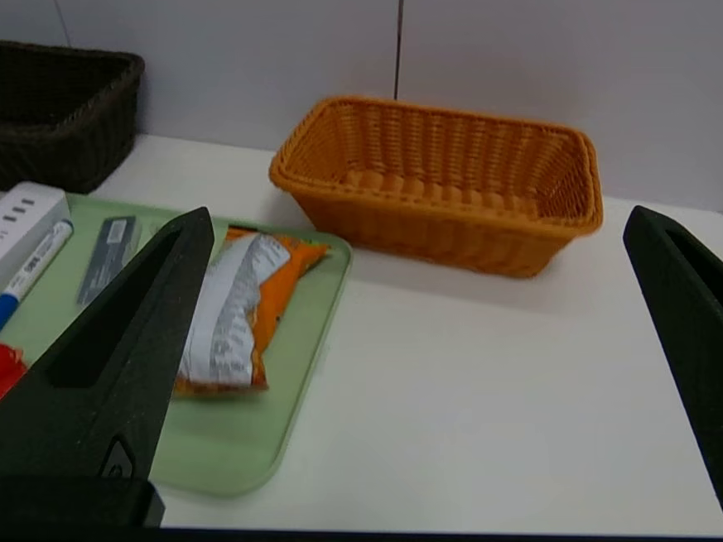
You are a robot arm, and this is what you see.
> If you use the tray near x=224, y=437 as a reference, is the basket near x=460, y=189 on the left or the right in the photo? Answer in JSON.
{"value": "right"}
> From the camera's point of view, does the basket near x=460, y=189 need to move closer or farther to get to the tray near x=224, y=437? Answer in JSON.
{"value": "closer"}
> To reach the basket near x=460, y=189 in this image, which way should the tray near x=224, y=437 go vertically? Answer in JSON.
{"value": "up"}
